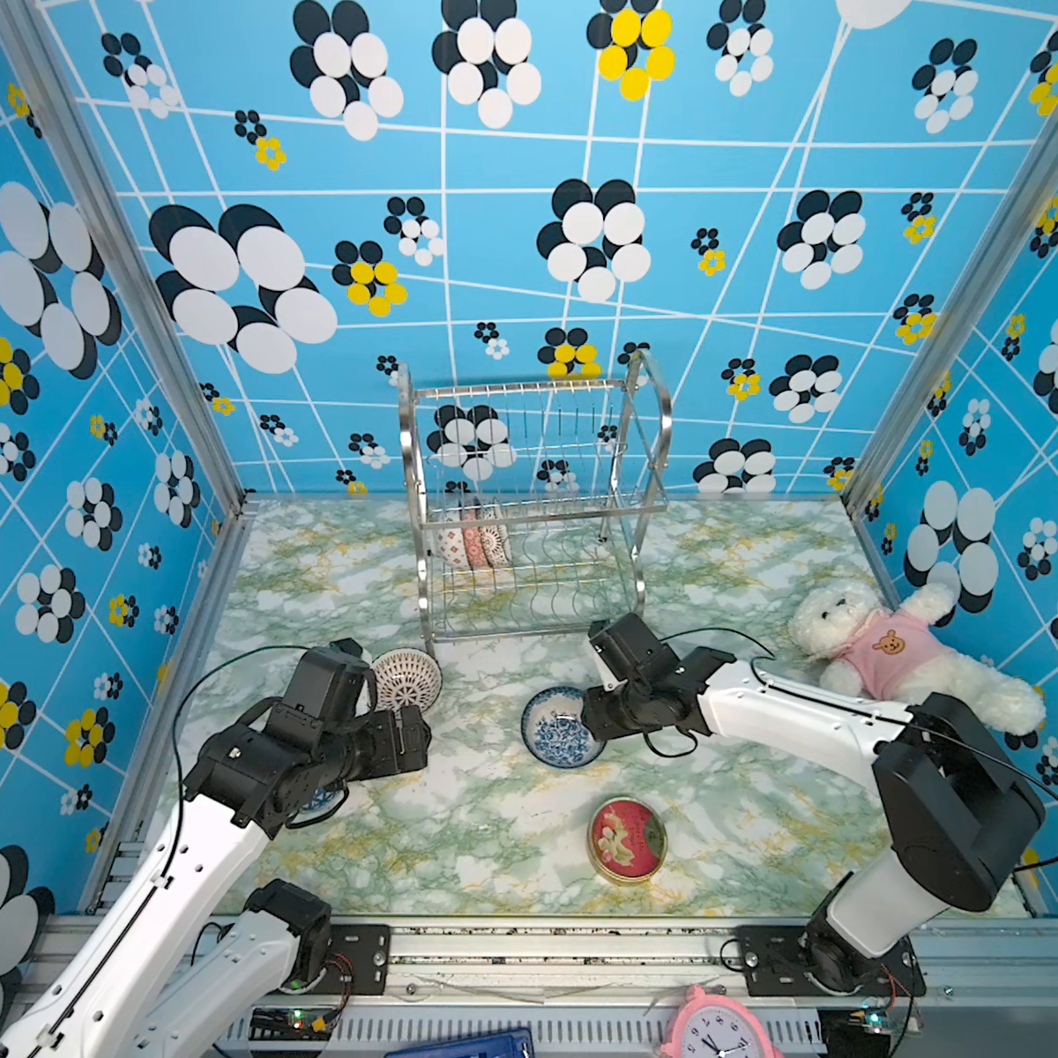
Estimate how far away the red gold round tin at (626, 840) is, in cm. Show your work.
True span ≈ 10.6 cm
Edge pixels: (596, 871), (657, 810)
Span in pixels = √((657 - 596)² + (871 - 810)²) = 86 px
Focal length ≈ 650 px
Distance = focal length · true span / span in pixels = 650 · 10.6 / 86 = 80.1 cm
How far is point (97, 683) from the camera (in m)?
0.88
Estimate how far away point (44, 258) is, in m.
0.77
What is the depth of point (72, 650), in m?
0.83
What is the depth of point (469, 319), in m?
1.00
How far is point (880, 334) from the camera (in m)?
1.00
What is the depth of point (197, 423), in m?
1.10
